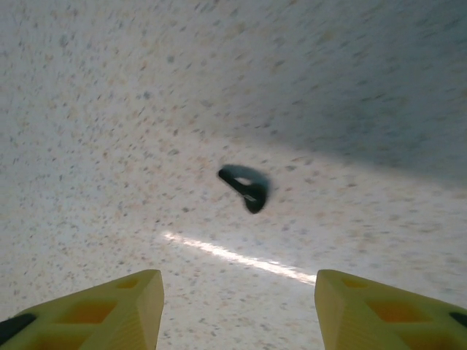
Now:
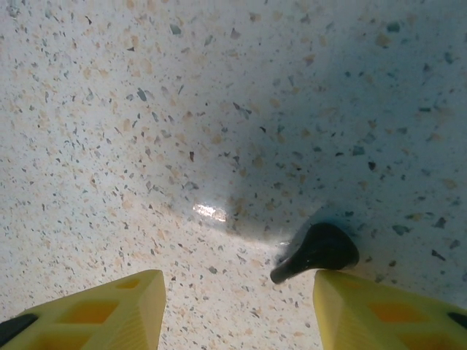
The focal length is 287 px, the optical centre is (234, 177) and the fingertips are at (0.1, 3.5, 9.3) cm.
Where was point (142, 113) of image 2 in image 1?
[146, 106]
